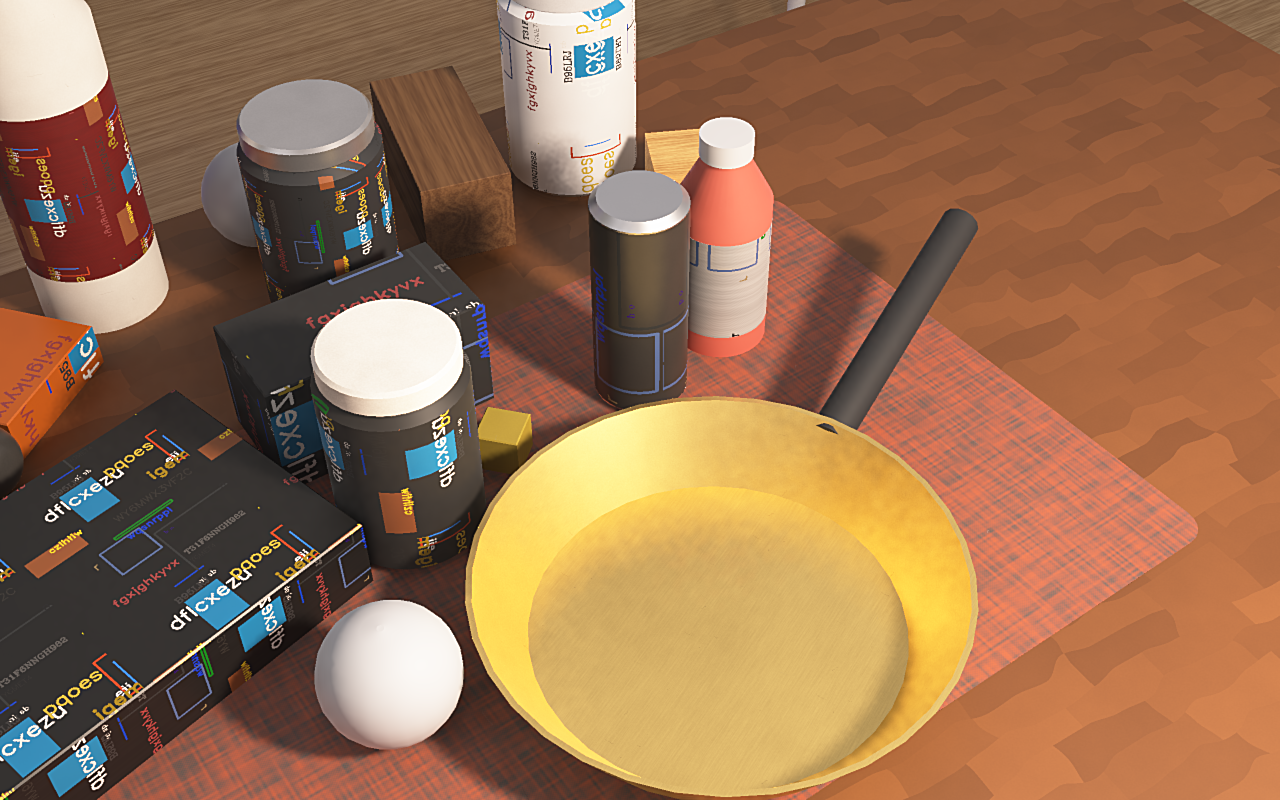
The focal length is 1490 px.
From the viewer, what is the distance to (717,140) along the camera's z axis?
79.9cm

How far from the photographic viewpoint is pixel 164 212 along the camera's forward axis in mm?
2534

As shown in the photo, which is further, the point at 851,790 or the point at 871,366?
the point at 871,366

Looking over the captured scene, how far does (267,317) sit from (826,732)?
1.192ft

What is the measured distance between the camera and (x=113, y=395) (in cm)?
85.9

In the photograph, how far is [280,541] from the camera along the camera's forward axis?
28.37 inches

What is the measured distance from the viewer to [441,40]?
2935 millimetres

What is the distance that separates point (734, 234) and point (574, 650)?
0.247 m

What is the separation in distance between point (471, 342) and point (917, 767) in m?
0.326

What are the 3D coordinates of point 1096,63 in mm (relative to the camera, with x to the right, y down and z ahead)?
(340, -250, 1112)

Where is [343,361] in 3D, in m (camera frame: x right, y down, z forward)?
(-0.138, -0.018, 0.694)

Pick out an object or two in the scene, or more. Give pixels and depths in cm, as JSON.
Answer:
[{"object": "can", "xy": [639, 287], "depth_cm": 77.8}, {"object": "pan", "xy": [731, 581], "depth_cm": 75.2}]

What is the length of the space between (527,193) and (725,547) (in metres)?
0.336

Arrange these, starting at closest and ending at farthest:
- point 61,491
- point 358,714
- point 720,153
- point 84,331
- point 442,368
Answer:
point 358,714
point 442,368
point 61,491
point 720,153
point 84,331

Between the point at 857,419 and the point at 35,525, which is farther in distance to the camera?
the point at 857,419

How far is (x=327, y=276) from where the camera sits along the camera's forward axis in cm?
86.3

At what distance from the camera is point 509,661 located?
2.272 ft

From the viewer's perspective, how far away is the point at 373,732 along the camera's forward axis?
0.651 metres
